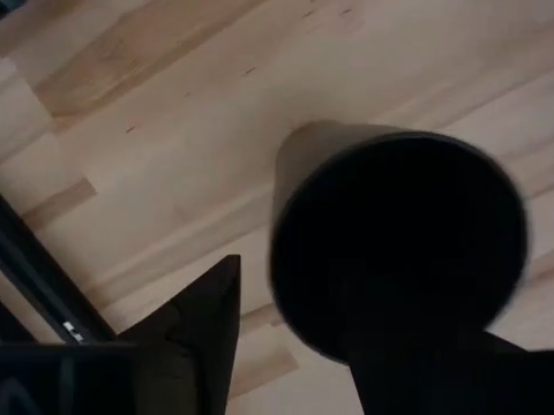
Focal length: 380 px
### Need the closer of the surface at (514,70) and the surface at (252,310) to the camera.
surface at (514,70)

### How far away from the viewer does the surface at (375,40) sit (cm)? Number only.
20.7

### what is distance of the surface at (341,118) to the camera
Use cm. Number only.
22.0

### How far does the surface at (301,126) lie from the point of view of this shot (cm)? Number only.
22.0

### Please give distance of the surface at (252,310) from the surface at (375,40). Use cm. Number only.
18.7

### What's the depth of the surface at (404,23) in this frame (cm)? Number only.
20.5

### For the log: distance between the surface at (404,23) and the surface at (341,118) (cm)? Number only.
5.9

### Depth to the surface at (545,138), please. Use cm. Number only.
23.3

